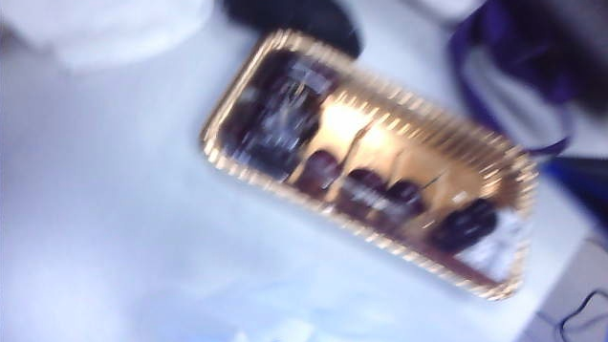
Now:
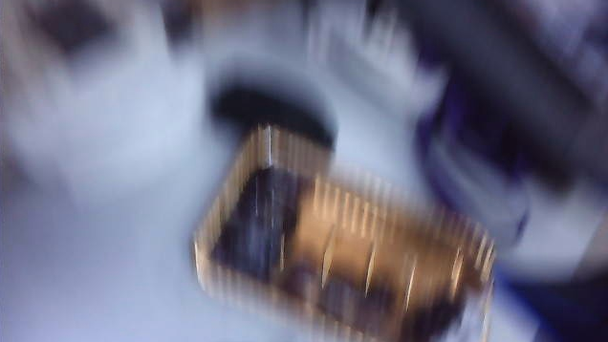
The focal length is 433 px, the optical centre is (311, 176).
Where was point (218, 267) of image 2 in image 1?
[231, 158]
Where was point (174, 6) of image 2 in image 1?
out of view
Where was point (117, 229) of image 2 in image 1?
[119, 112]
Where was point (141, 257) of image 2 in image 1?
[147, 144]
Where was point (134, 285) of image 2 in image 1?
[138, 171]
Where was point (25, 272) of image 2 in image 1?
[17, 149]
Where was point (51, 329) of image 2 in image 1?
[45, 209]
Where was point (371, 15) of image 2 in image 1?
out of view
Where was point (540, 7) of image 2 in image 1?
out of view
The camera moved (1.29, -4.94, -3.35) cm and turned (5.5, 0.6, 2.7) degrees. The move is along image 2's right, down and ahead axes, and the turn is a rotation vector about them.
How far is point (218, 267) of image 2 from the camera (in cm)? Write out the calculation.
Same point in image 1: (231, 158)
Lens distortion: small
With the camera's turn undone = (231, 158) rotated by (-5.5, -0.6, -2.7) degrees = (226, 204)
Disparity in y = 204 − 267 = -63 px
Pixels from centre = 204 − 176 = 28 px
Depth = (focal length × move down − pixels from centre × move ahead) ÷ disparity = (433 × (-4.94) − 28 × (-3.35)) ÷ (-63) = (-2139.02 − (-93.8)) ÷ (-63) = -2045.22 ÷ (-63) = 32.5 cm
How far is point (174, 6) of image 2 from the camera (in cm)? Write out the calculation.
Same point in image 1: out of view, so can't triangulate
Estimated depth ≈ 44.0 cm
